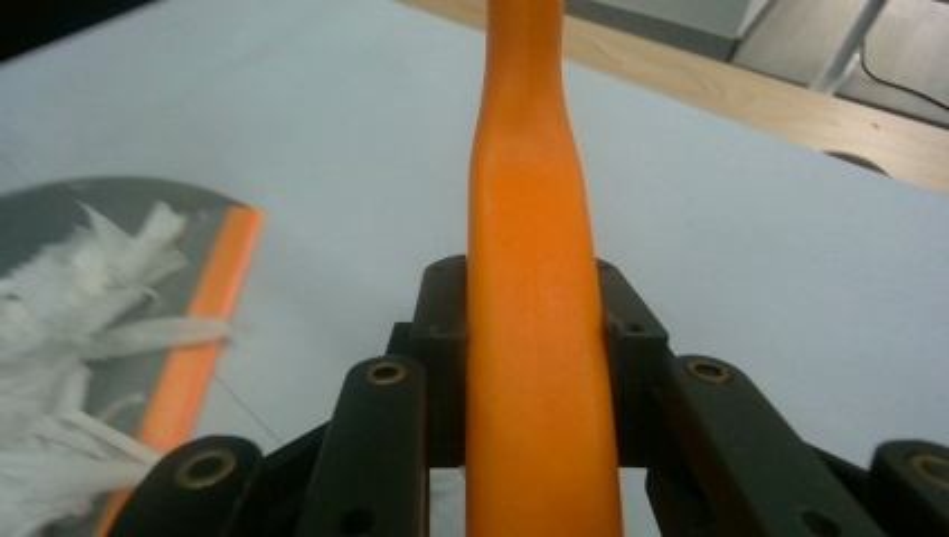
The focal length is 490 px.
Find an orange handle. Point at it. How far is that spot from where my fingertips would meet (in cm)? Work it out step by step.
Where the fingertips would meet: at (512, 296), depth ≈ 11.2 cm
Orange handle: at (542, 439), depth ≈ 7.1 cm
Forward = object depth - fingertip depth = 7.1 - 11.2 = -4.1 cm
Right of the fingertips ≈ 0.1 cm
Down from the fingertips ≈ 1.8 cm
Total distance = sqrt(forward^2 + right^2 + down^2) = sqrt((-4.1)^2 + 0.1^2 + 1.8^2) = 4.5 cm
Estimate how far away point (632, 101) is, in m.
0.317
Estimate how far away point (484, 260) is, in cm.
8.6
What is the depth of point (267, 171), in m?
0.287
